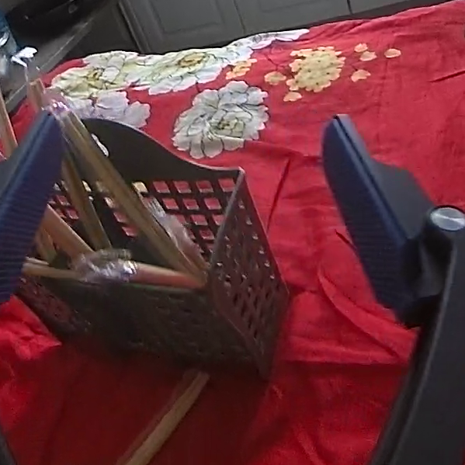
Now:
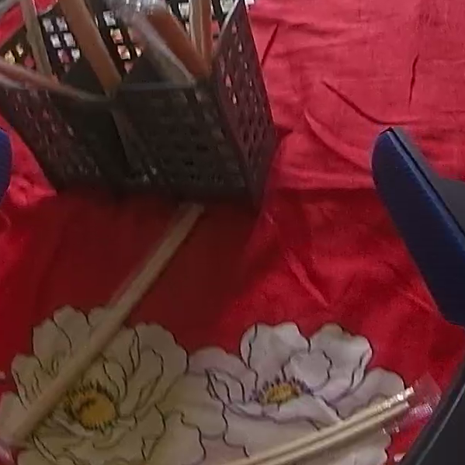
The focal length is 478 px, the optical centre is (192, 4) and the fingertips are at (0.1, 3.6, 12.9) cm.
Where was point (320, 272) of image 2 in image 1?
[327, 447]
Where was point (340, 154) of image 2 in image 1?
[354, 324]
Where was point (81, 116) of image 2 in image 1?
[77, 296]
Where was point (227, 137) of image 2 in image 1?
[227, 328]
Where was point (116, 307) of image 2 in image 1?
out of view
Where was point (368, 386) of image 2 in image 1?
out of view
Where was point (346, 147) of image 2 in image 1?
[361, 315]
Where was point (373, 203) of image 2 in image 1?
[385, 378]
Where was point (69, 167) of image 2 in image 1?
[71, 326]
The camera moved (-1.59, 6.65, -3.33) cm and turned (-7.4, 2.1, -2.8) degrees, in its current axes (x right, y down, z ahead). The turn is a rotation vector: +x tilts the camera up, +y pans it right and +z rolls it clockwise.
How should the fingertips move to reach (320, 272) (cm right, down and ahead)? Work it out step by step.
In image 1: (327, 447)
Lens distortion: too large to triangulate
Depth by eye ≈ 22.4 cm
Right of the camera ≈ 7.0 cm
Down from the camera ≈ 14.7 cm
From the fingertips = (right, down, depth) - fingertips = (7.0, 14.7, 22.4) - (0.1, 3.6, 12.9) = (6.9, 11.1, 9.5) cm
Would the fingertips close on that exact spot? no
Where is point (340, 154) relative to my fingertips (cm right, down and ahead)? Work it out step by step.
In image 1: (354, 324)
Lens distortion: too large to triangulate
Depth by eye ≈ 28.1 cm
Right of the camera ≈ 9.4 cm
Down from the camera ≈ 9.5 cm
From the fingertips = (right, down, depth) - fingertips = (9.4, 9.5, 28.1) - (0.1, 3.6, 12.9) = (9.3, 5.9, 15.2) cm
Would the fingertips close on that exact spot? no
